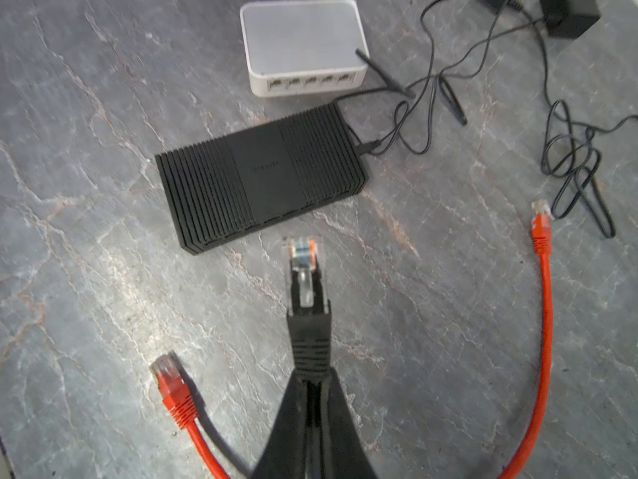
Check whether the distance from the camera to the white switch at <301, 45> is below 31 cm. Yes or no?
yes
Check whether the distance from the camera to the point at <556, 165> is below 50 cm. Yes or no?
yes
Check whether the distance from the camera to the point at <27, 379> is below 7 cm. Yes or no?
no
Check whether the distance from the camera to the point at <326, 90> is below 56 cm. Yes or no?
yes
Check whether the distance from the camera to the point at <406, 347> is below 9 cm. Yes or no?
no
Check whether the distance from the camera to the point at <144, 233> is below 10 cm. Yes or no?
no
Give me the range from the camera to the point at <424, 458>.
approx. 19.7 cm
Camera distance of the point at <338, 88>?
approx. 24.0 cm
